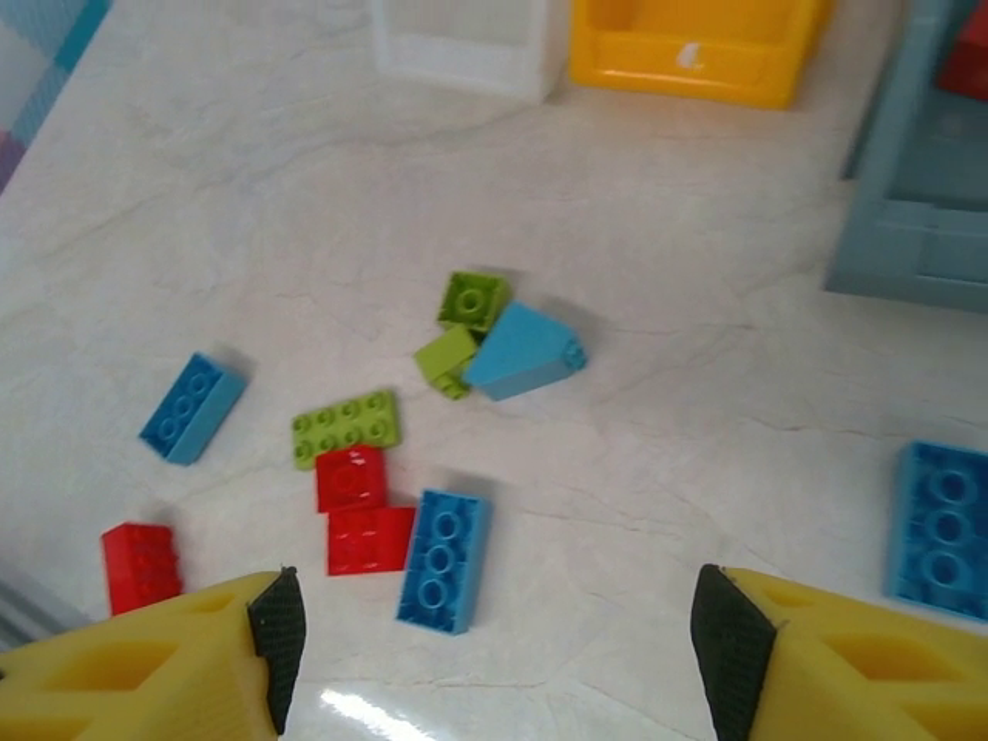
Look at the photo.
<question>Want the orange bin near (718, 50) closer to the image centre? Push it from which side, left or right?
a) left
b) right</question>
<answer>b</answer>
<question>Which side of the image centre is crowded by the orange bin near (718, 50), left or right?
a) right
b) left</question>
<answer>a</answer>
<question>Suppose the photo fades out column by column, beginning on the left. Is the grey bin near (914, 240) gone before the middle of the picture?
a) no
b) yes</question>
<answer>a</answer>
<question>If only the right half of the picture were blacked out, would the grey bin near (914, 240) be mostly blacked out too?
a) no
b) yes</question>
<answer>b</answer>
